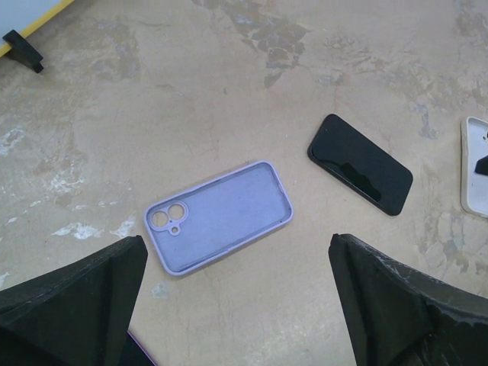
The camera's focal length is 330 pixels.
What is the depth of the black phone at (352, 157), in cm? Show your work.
Real size ≈ 14.4 cm
Endpoints: (317, 132), (405, 197)
Size in the image = √((405 − 317)² + (197 − 132)²) = 109 px
Depth = focal length × real size / size in the image = 330 × 14.4 / 109 = 43.6 cm
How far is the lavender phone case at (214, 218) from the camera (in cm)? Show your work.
Real size ≈ 15.2 cm
Endpoints: (154, 245), (283, 188)
Size in the image = √((283 − 154)² + (245 − 188)²) = 141 px
Depth = focal length × real size / size in the image = 330 × 15.2 / 141 = 35.6 cm
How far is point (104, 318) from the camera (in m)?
0.11
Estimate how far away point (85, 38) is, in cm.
35.2
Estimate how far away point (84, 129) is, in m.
0.33
